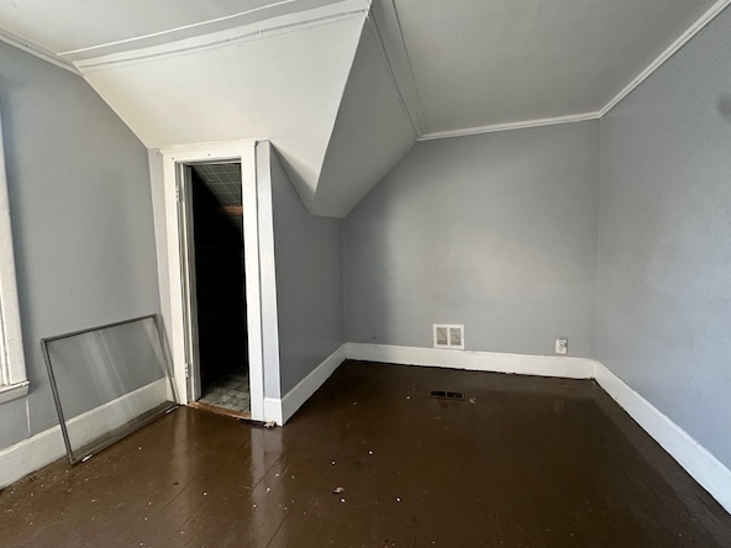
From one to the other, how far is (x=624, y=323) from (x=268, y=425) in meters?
2.52

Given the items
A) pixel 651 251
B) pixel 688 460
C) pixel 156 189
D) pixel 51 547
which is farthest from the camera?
pixel 156 189

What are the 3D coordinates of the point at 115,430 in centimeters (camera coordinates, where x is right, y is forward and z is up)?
(-154, 198, -96)

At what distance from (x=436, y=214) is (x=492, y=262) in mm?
653

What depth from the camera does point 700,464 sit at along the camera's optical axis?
1497 millimetres

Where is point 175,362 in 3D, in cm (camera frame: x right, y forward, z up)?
(-139, 234, -65)

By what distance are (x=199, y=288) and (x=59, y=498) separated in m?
1.56

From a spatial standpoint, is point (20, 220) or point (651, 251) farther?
point (651, 251)

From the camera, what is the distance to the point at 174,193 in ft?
7.18

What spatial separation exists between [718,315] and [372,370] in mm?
2266

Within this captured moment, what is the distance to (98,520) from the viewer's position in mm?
1375

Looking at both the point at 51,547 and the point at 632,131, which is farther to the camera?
the point at 632,131

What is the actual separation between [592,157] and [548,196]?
1.40 feet

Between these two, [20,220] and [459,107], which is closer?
[20,220]

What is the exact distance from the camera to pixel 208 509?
1.42 metres

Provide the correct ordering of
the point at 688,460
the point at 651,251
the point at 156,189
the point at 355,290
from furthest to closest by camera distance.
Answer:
the point at 355,290
the point at 156,189
the point at 651,251
the point at 688,460

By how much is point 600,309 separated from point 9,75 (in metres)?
3.95

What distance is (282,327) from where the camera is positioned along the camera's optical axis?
2088 millimetres

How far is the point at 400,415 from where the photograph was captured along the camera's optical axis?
2182 mm

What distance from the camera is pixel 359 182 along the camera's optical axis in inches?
102

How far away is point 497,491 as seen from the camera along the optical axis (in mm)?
1493

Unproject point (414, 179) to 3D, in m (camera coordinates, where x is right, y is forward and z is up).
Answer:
(0.45, 2.88, 0.88)

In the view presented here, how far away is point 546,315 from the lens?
267 centimetres
